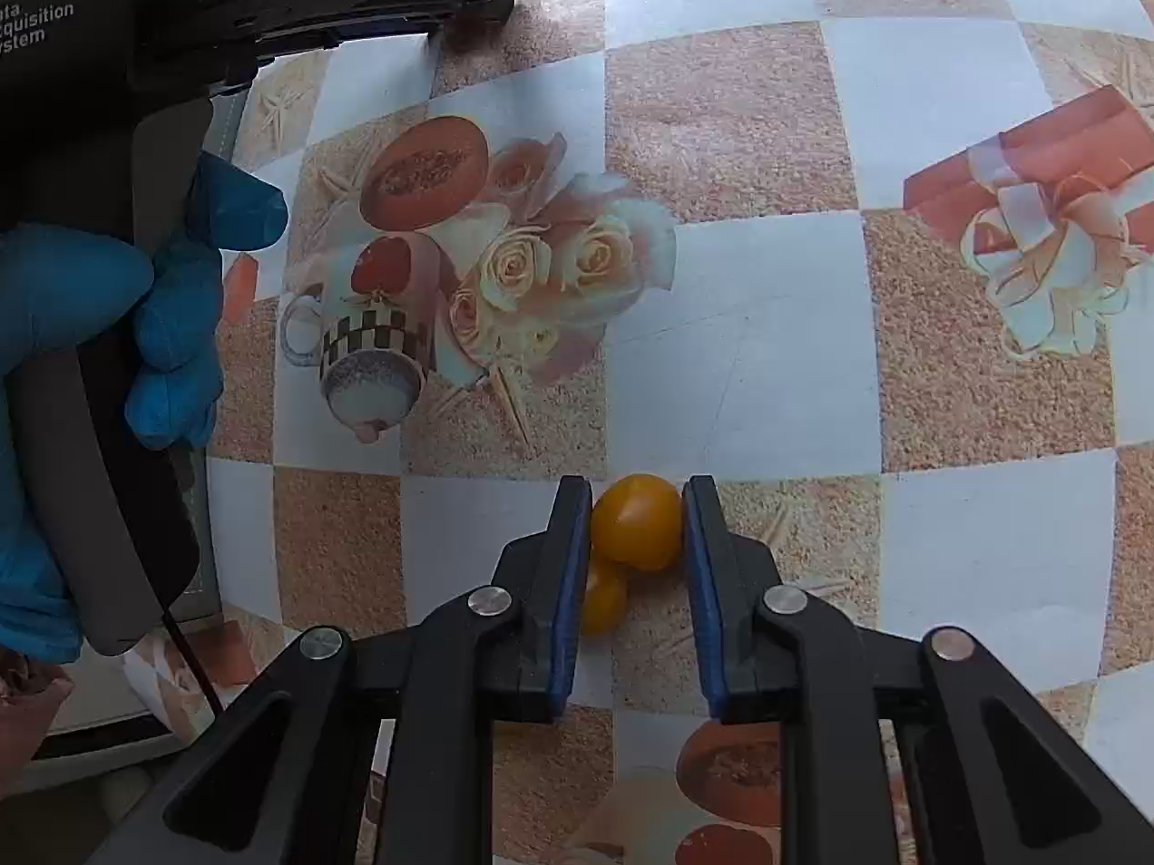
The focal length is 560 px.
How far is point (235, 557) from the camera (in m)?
0.174
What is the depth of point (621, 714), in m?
0.124
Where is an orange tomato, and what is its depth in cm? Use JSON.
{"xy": [639, 515], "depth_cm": 11.3}
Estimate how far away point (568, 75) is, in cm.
15.7
